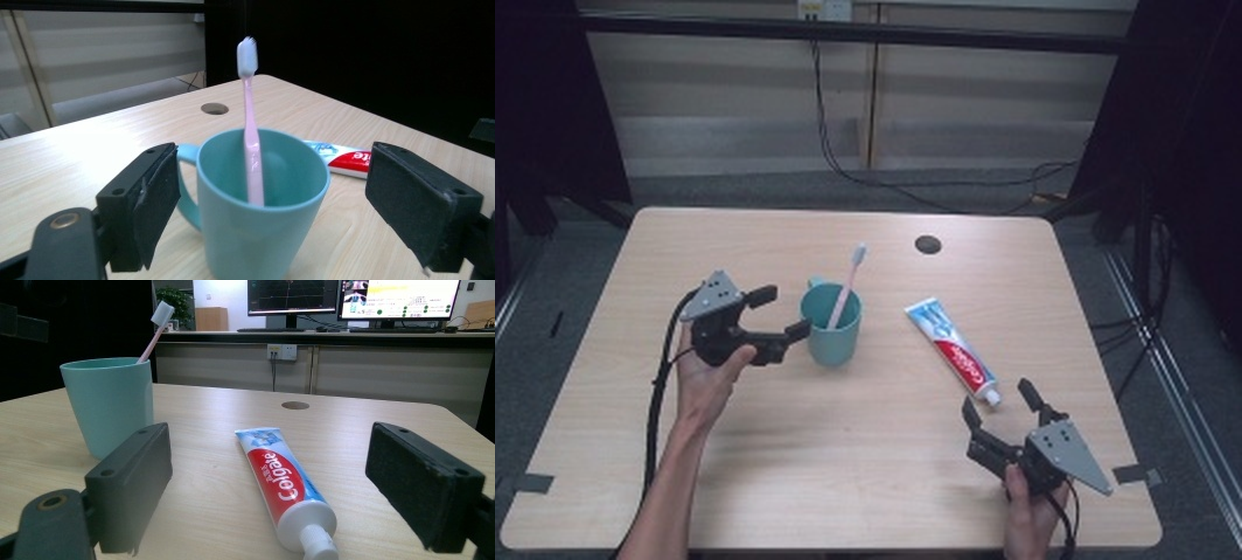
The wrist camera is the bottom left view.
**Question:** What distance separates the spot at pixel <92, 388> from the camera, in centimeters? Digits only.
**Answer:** 23.6

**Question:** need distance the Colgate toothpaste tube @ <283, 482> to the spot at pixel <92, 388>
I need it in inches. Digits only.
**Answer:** 7.6

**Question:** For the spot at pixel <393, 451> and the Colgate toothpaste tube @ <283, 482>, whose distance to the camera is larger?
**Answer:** Colgate toothpaste tube @ <283, 482>

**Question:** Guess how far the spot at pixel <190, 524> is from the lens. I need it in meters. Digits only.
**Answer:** 0.185

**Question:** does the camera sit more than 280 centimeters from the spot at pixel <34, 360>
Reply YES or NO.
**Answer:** NO.

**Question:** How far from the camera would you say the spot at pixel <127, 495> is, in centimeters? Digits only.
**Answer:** 6.5

